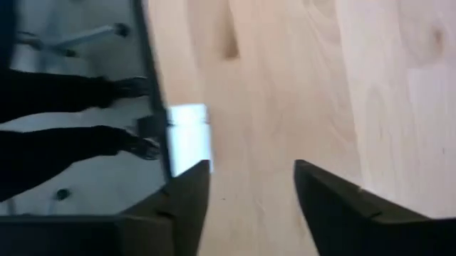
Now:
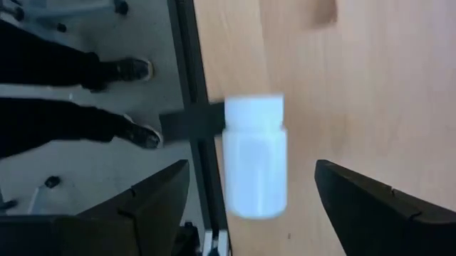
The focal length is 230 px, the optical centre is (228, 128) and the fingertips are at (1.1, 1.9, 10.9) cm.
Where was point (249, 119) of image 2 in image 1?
[186, 119]
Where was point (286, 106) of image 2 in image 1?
[209, 111]
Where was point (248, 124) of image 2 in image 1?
[186, 122]
